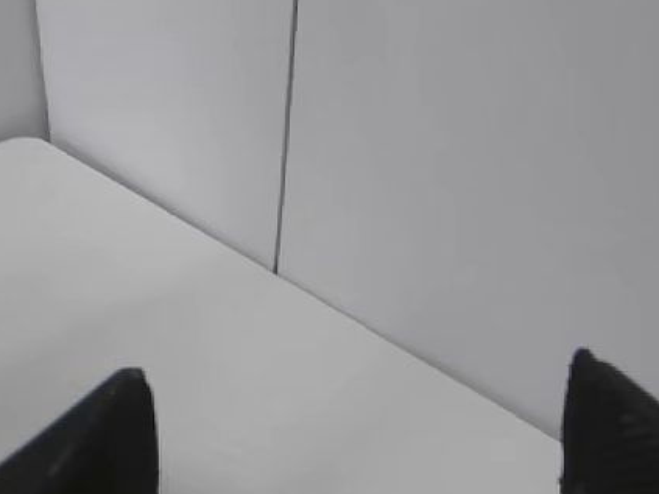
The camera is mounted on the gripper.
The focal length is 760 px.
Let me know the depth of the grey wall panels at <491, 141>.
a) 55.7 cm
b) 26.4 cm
a) 55.7 cm

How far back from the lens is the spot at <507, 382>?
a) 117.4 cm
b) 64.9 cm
b) 64.9 cm

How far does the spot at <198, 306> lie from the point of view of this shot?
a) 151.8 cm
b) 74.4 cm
b) 74.4 cm

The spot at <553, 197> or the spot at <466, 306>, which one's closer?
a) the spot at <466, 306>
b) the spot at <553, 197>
b) the spot at <553, 197>

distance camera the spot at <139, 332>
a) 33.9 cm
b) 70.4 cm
b) 70.4 cm

